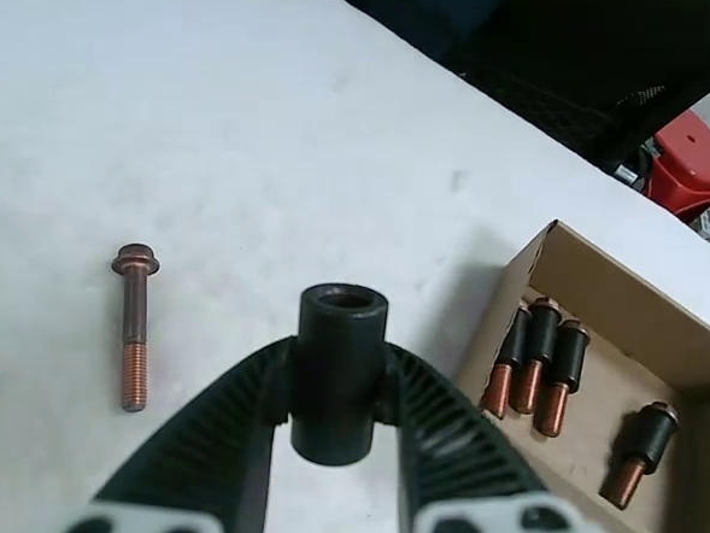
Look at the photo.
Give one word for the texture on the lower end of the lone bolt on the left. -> threaded
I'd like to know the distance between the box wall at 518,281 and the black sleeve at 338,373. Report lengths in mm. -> 190 millimeters
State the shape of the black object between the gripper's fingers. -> a hollow cylinder
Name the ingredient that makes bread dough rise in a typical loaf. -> yeast
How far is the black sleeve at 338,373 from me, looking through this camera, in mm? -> 118 millimeters
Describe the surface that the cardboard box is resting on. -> a white tabletop
